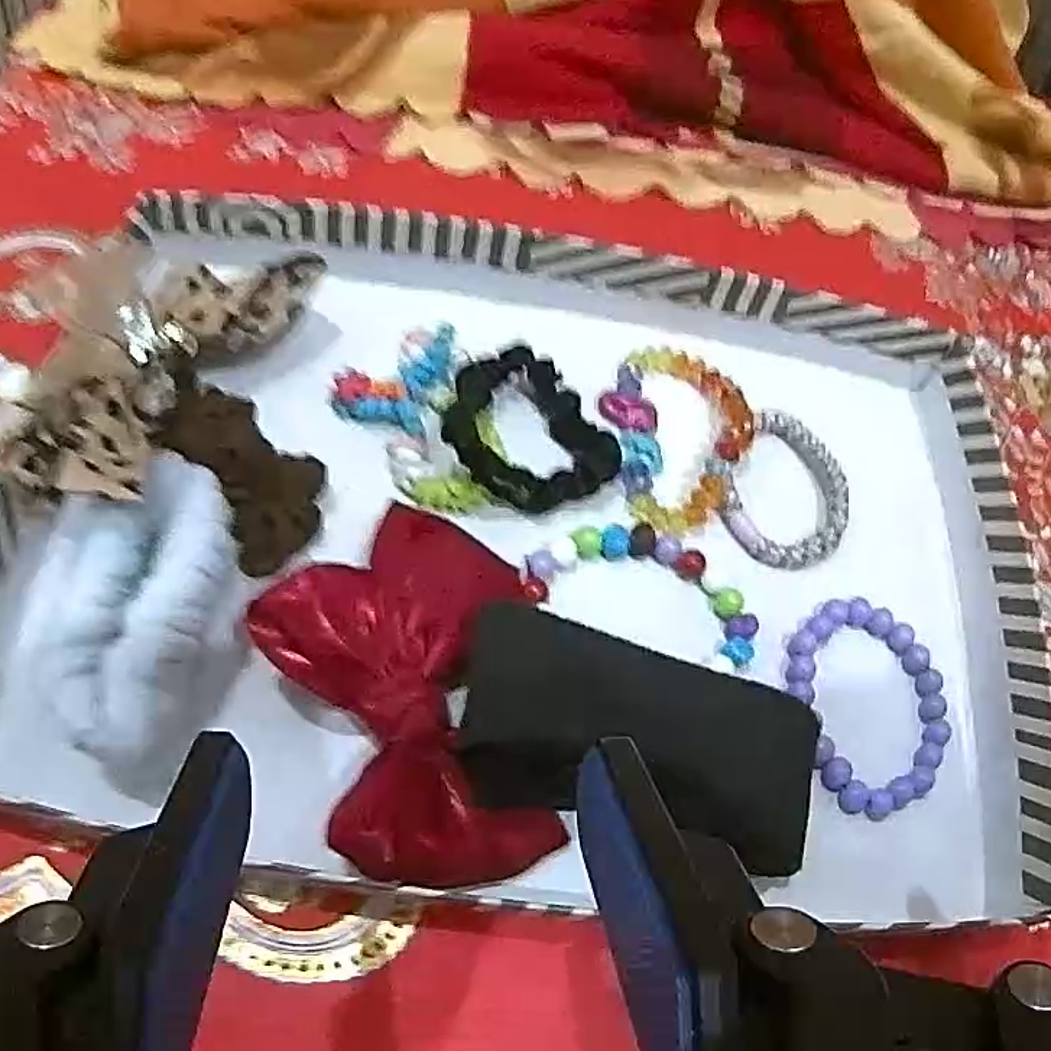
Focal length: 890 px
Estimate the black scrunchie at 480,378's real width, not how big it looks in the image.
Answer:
Something like 6.0 centimetres.
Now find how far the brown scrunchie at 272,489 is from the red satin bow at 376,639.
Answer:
That's roughly 6.0 centimetres.
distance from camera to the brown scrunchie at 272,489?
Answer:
I'd say 26.7 centimetres.
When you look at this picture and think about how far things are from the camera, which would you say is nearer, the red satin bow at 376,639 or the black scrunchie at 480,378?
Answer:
Looks like the red satin bow.
